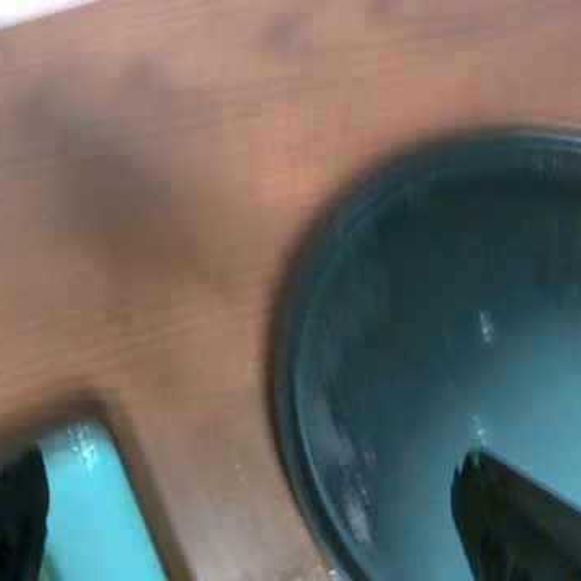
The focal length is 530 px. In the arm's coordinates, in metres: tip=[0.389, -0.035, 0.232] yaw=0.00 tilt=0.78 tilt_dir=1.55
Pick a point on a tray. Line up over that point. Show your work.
Tray: at (570, 323)
Going straight down, the gripper lands at: (244, 471)
Error right in the image ≈ 0.215 m
Error up in the image ≈ 0.095 m
Image right, in the arm's axes = (cos(yaw), sin(yaw)) = (cos(0.00), sin(0.00)) = (1.000, 0.000)
Image up, in the arm's axes = (-sin(yaw), cos(yaw)) = (0.000, 1.000)
Move = error right · image right + error up · image up = 0.215 · (1.000, 0.000) + 0.095 · (0.000, 1.000) = (0.215, 0.095) m
New position = tip + move = (0.389, -0.035) + (0.215, 0.095) = (0.604, 0.060) m
Length of the move = √(0.215² + 0.095²) = 0.235 m
Lined up already (within 0.02 m)? 0.235 ≥ 0.02, so no
